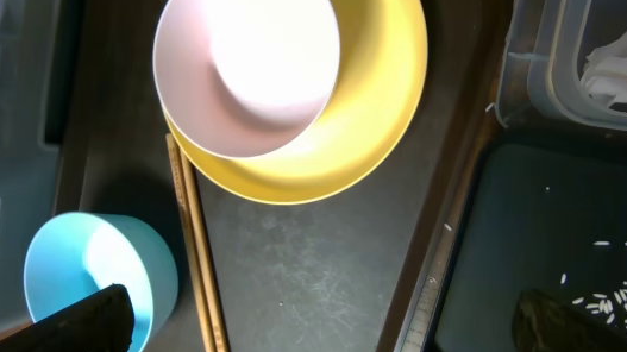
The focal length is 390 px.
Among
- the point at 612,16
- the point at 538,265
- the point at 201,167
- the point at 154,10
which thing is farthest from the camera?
the point at 154,10

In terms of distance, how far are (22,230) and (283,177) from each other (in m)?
0.219

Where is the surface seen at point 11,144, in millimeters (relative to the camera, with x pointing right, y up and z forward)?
(-222, 23, 283)

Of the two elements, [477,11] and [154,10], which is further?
[154,10]

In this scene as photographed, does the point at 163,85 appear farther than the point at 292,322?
No

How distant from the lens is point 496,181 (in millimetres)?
235

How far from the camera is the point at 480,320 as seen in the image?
246 mm

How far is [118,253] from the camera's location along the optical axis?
1.062ft

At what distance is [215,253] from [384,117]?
0.164m

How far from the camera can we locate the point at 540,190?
229 millimetres

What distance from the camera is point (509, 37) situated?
22.2 centimetres

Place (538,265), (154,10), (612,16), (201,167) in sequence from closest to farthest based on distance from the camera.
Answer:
1. (612,16)
2. (538,265)
3. (201,167)
4. (154,10)

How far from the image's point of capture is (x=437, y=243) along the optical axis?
0.811 ft

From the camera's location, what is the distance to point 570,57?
0.133 meters

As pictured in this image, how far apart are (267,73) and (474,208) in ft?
0.538

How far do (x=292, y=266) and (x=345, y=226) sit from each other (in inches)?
2.00

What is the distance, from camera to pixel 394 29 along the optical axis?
239 mm

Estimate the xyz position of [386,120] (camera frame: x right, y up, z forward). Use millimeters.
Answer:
(46, 35, 245)

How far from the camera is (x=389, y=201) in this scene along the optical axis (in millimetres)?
256

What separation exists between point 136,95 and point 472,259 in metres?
0.276

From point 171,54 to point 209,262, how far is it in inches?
6.08

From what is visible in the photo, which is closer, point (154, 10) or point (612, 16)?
point (612, 16)

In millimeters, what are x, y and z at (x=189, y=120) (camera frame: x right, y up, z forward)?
(-79, 35, 249)
